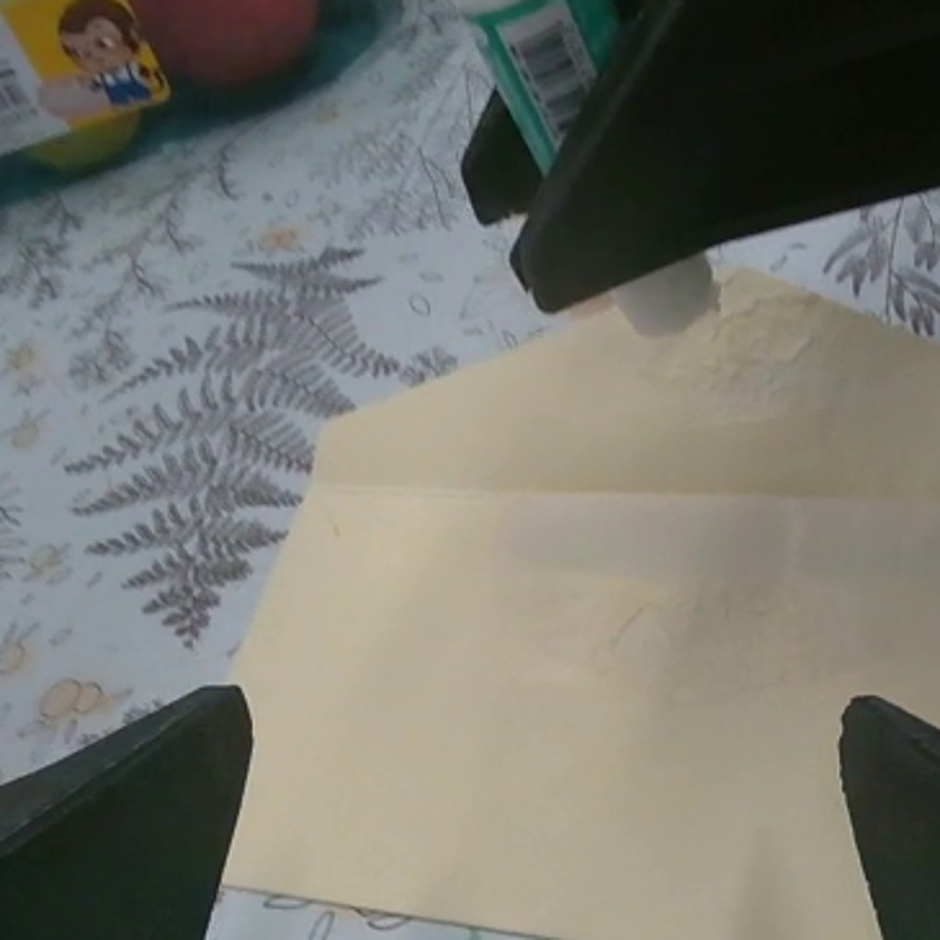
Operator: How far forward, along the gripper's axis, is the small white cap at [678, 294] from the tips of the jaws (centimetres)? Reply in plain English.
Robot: Roughly 7 cm.
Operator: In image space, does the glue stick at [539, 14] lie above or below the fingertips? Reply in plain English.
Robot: The glue stick at [539, 14] appears above the fingertips in the 2D image.
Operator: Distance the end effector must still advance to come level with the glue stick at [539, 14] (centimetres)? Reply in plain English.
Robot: 6 cm or so.
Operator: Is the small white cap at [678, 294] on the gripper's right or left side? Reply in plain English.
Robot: Right, no doubt.
